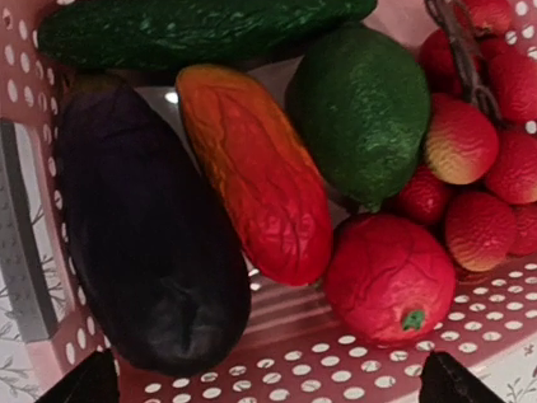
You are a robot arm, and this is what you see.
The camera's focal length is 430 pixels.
How far to go forward till I'm level with the avocado located at column 358, row 99?
10.7 cm.

How far to go forward till I'm level with the eggplant?
6.1 cm.

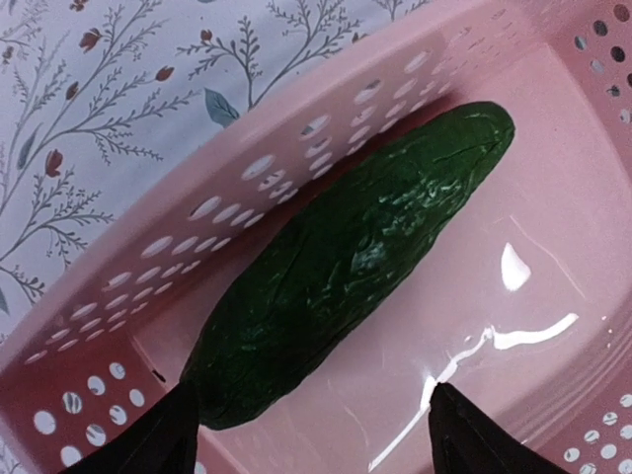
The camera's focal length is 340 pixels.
How far to go forward till I'm level with the green cucumber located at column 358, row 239?
2.7 cm.

